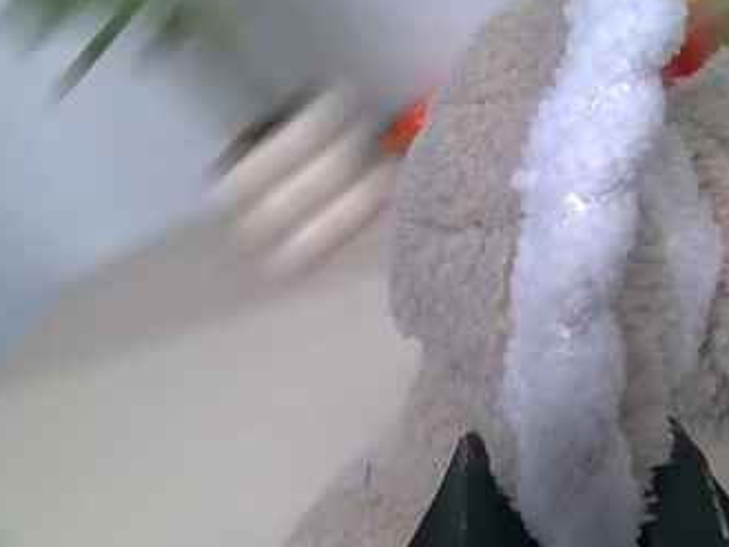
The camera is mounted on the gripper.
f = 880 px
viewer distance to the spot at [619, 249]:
0.065 meters
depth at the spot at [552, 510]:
0.065 meters
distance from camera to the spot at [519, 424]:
0.067 meters
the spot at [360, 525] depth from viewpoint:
0.114 meters
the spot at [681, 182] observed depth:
0.088 meters
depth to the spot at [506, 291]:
0.079 meters
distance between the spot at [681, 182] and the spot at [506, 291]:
0.024 meters
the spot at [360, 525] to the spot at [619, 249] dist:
0.064 meters
